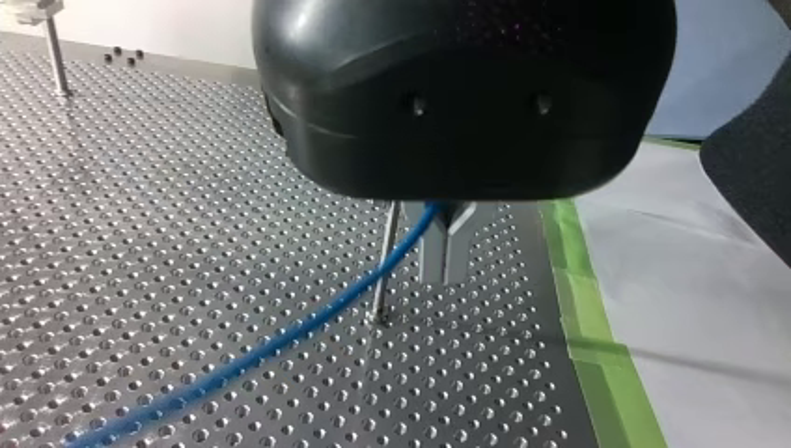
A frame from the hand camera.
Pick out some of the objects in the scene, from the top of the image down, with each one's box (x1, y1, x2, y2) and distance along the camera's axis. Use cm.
- metal rod: [45, 17, 69, 97]; 61.3 cm
- white paper sheet: [576, 144, 791, 448]; 53.0 cm
- green tape: [541, 200, 666, 448]; 40.4 cm
- metal rod: [373, 202, 399, 323]; 43.9 cm

